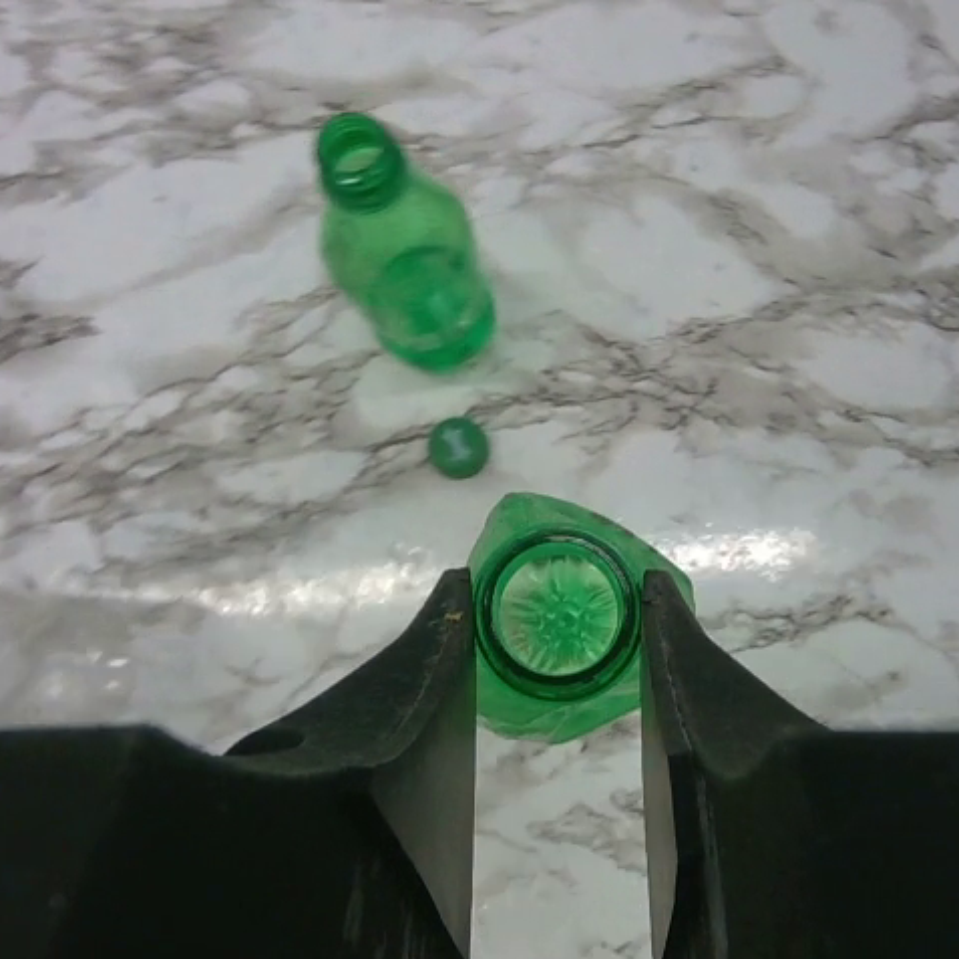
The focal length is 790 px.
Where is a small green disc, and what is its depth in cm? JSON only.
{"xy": [457, 443], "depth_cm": 38.9}
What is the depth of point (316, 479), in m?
0.400
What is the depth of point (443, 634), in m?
0.110
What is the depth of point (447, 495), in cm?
39.8
